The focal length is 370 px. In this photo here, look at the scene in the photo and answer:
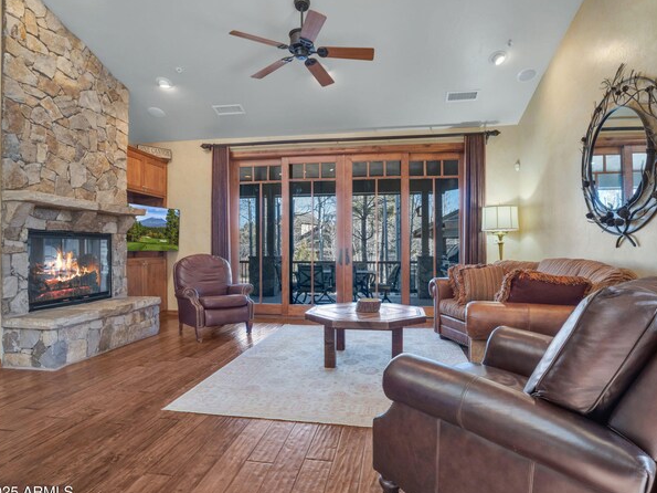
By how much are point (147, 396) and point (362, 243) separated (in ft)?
12.0

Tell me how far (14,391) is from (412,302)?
14.9 ft

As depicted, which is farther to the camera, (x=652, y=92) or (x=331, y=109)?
(x=331, y=109)

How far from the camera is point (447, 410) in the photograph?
3.85ft

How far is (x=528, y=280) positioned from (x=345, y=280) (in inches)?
130

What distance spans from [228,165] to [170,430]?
438cm

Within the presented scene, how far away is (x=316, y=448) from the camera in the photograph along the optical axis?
1.96 meters

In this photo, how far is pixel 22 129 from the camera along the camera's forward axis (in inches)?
137

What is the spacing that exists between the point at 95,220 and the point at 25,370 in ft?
5.60

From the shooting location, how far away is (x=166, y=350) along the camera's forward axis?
12.4 feet

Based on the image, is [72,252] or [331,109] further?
[331,109]

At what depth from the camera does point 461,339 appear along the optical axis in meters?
3.56

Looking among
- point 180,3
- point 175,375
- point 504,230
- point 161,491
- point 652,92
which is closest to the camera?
point 161,491

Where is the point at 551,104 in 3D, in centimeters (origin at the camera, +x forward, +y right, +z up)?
(399, 246, 156)

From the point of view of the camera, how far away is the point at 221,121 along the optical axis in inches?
212

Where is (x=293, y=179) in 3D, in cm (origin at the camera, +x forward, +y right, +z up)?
(581, -55, 105)

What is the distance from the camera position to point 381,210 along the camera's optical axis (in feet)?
18.3

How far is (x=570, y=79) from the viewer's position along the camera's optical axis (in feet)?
11.6

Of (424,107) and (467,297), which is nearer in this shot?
(467,297)

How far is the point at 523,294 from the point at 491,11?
2.81 m

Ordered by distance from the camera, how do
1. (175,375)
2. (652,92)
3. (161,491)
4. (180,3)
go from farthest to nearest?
(180,3), (175,375), (652,92), (161,491)

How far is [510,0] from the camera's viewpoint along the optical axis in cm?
345

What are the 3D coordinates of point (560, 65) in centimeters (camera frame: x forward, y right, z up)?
(378, 242, 188)
